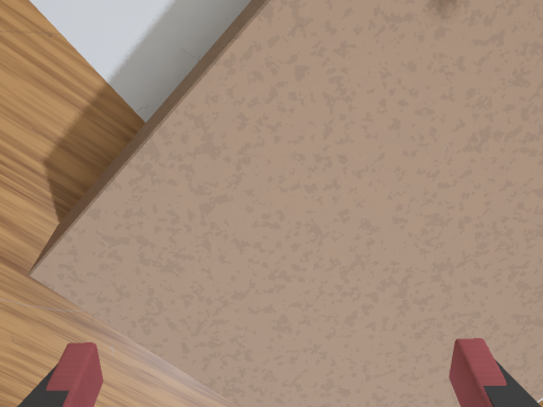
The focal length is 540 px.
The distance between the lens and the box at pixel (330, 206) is 18.5 centimeters.
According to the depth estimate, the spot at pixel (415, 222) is 19.0 centimeters from the camera.
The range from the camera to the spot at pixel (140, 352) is 25.6 centimeters.
